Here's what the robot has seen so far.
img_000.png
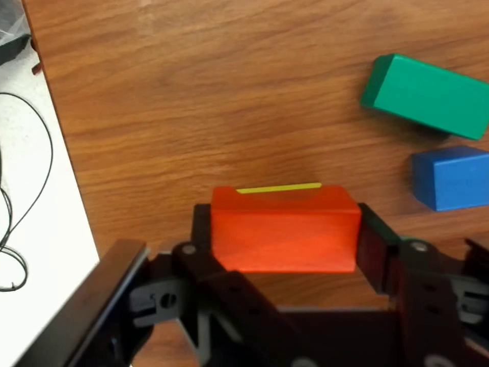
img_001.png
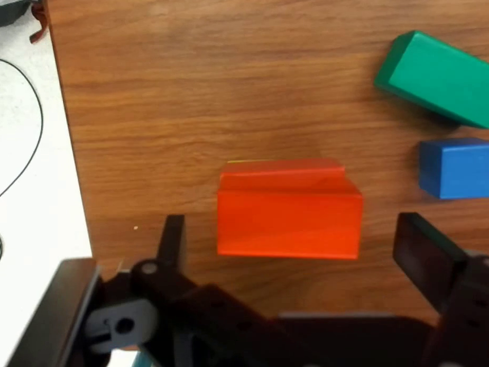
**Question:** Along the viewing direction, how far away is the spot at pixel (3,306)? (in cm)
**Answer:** 114.3

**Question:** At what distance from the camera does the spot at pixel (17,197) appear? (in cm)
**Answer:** 106.1

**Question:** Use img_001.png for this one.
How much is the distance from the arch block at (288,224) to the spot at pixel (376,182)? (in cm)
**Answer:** 11.0

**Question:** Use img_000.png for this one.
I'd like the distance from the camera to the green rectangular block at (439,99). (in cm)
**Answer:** 20.4

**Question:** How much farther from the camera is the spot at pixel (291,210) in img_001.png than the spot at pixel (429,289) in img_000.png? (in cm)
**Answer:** 6.4

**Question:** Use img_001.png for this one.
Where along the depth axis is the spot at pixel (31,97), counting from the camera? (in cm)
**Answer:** 99.5

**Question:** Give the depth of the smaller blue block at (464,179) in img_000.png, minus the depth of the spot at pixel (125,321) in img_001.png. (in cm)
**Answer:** 10.4

